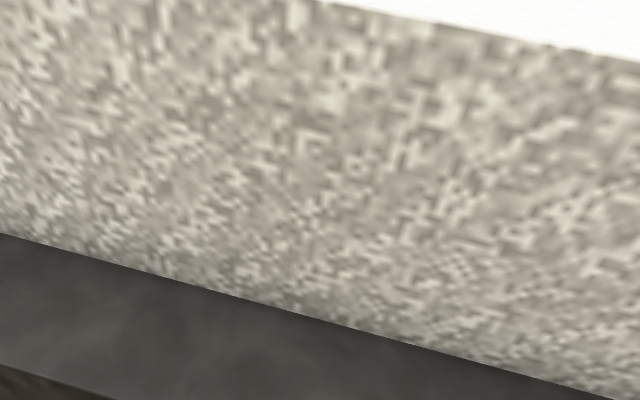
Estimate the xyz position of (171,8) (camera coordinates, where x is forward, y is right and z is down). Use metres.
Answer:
(0.197, -0.063, -0.081)

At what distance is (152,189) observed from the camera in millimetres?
268

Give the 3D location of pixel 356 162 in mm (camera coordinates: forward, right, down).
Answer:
(223, 17, -18)

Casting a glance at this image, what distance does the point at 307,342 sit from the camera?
0.292 meters

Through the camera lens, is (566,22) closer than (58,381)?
Yes

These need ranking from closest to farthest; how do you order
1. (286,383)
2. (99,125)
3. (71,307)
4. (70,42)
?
(70,42)
(99,125)
(286,383)
(71,307)

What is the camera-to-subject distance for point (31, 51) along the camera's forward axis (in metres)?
0.228

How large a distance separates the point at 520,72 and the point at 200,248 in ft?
0.668

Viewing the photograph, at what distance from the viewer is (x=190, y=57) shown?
0.209 metres

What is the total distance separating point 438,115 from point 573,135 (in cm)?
5.4

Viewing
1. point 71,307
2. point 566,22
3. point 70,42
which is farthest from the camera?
point 71,307

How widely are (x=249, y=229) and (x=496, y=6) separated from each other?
0.550ft

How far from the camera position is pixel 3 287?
298mm

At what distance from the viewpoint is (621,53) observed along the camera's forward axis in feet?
0.551

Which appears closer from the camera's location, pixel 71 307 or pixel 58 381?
pixel 58 381

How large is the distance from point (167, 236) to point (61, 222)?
0.078 meters

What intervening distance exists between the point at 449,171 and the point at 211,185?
125 millimetres

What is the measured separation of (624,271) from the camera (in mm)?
225

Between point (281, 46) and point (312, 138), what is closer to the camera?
point (281, 46)

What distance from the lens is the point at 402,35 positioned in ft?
0.593

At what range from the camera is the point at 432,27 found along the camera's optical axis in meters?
0.176

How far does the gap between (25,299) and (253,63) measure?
0.715 feet

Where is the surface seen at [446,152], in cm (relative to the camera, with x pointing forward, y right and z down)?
(20.8, 5.6, -2.1)
